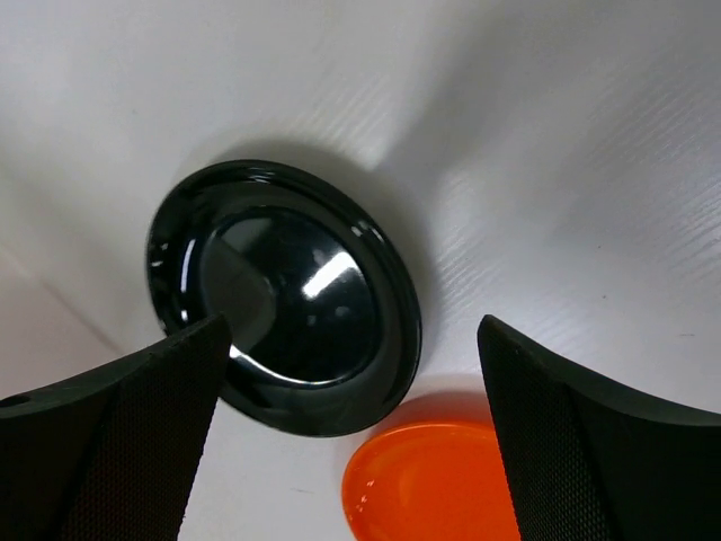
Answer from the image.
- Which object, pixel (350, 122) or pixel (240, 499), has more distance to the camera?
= pixel (240, 499)
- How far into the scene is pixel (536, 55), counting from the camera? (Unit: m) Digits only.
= 0.151
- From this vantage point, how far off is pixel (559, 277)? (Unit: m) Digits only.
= 0.178
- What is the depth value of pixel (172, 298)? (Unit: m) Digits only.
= 0.235
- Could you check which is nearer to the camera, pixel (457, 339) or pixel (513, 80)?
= pixel (513, 80)
